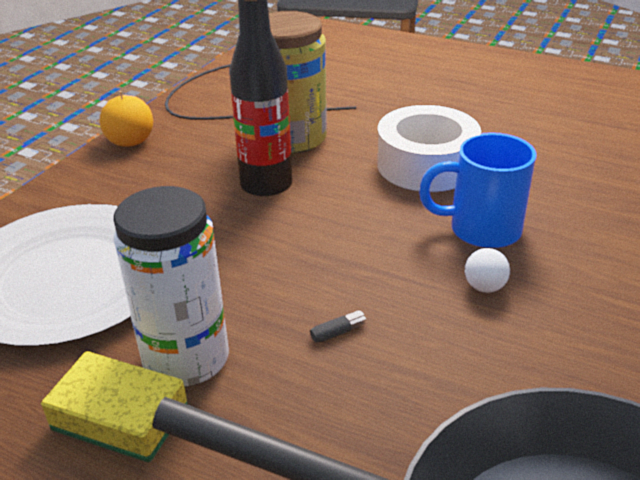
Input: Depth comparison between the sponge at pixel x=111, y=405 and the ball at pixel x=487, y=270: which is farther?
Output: The ball.
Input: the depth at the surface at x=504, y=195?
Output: 70.2 centimeters.
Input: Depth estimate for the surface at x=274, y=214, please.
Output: 79.4 centimeters.
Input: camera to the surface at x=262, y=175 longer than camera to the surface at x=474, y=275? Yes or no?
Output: Yes.
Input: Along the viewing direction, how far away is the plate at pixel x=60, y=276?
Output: 71.0 centimeters.
